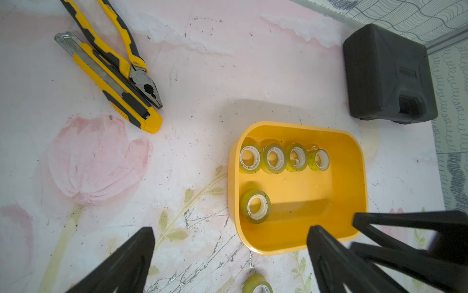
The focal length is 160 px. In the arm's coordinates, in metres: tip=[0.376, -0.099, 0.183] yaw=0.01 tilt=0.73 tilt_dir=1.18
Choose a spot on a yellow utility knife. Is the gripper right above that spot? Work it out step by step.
Yellow utility knife: at (124, 81)
Where the gripper would land: (195, 199)
Offset right in the image ≈ -0.103 m
Offset up in the image ≈ 0.147 m
Image right, in the arm's axes = (cos(yaw), sin(yaw)) = (cos(0.01), sin(0.01)) = (1.000, 0.010)
Image up, in the arm's axes = (-sin(yaw), cos(yaw)) = (-0.010, 1.000)
Move = offset right × image right + offset up × image up = -0.103 × (1.000, 0.010) + 0.147 × (-0.010, 1.000) = (-0.104, 0.146) m
Target = tip + move = (0.376, -0.099) + (-0.104, 0.146) = (0.272, 0.047) m
Length of the move = √((-0.104)² + 0.146²) = 0.179 m
Lined up (within 0.02 m)? 0.179 ≥ 0.02, so no
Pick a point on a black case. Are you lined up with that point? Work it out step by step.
Black case: at (390, 89)
Where the gripper would land: (195, 199)
Offset right in the image ≈ 0.390 m
Offset up in the image ≈ 0.198 m
Image right, in the arm's axes = (cos(yaw), sin(yaw)) = (cos(0.01), sin(0.01)) = (1.000, 0.010)
Image up, in the arm's axes = (-sin(yaw), cos(yaw)) = (-0.010, 1.000)
Move = offset right × image right + offset up × image up = 0.390 × (1.000, 0.010) + 0.198 × (-0.010, 1.000) = (0.388, 0.202) m
Target = tip + move = (0.376, -0.099) + (0.388, 0.202) = (0.764, 0.103) m
Length of the move = √(0.388² + 0.202²) = 0.437 m
Lined up (within 0.02 m)? 0.437 ≥ 0.02, so no
